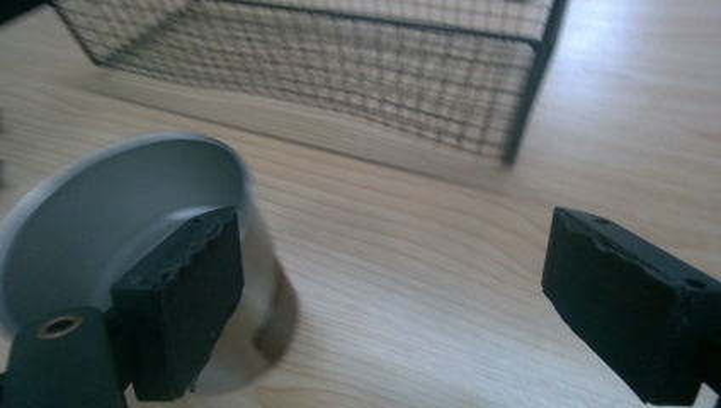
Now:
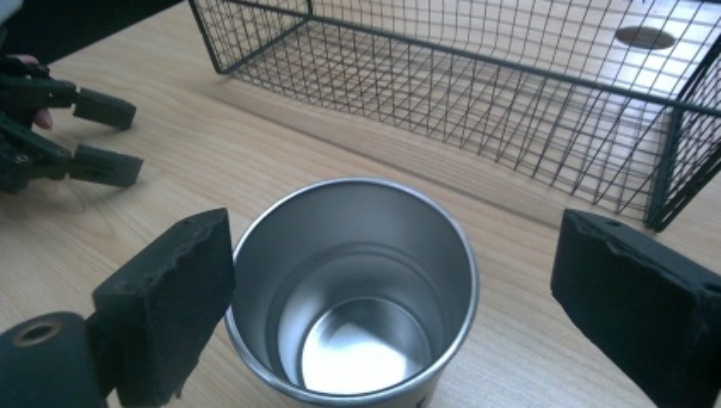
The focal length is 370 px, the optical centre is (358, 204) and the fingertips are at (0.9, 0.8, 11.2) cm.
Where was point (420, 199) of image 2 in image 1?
[216, 146]
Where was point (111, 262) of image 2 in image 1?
out of view
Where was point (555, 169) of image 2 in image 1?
[425, 119]
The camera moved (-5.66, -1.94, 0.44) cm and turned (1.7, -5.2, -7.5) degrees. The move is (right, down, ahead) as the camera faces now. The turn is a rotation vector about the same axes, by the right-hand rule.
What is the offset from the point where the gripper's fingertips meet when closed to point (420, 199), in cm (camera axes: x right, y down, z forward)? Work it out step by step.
In image 1: (216, 146)
Lens distortion: small
With the camera's turn undone = (216, 146) rotated by (-1.7, 5.2, 7.5) degrees = (261, 143)
Shift in x = 261 - 420 = -159 px
Pixels from centre = 261 - 358 = -97 px
Depth = (focal length * move right - pixels from centre * move ahead) / shift = (370 * (-5.66) - (-97) * 0.44) / (-159) = (-2094.2 - (-42.68)) / (-159) = -2051.52 / (-159) = 12.9 cm
Right of the camera = (x - centre x) * depth / focal length = (420 - 358) * 12.9 / 370 = 2.2 cm
Down from the camera = (y - centre y) * depth / focal length = (199 - 204) * 12.9 / 370 = -0.2 cm
Offset = (right, down, depth) - fingertips = (2.2, -0.2, 12.9) - (0.9, 0.8, 11.2) = (1.3, -1.0, 1.7) cm
Between the fingers? no
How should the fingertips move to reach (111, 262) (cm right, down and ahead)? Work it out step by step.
In image 1: out of view, so can't triangulate
Depth: about 22.8 cm
Right of the camera: about -15.4 cm
Down from the camera: about 3.6 cm
Offset = (right, down, depth) - fingertips = (-15.4, 3.6, 22.8) - (0.9, 0.8, 11.2) = (-16.3, 2.8, 11.6) cm
Between the fingers? no
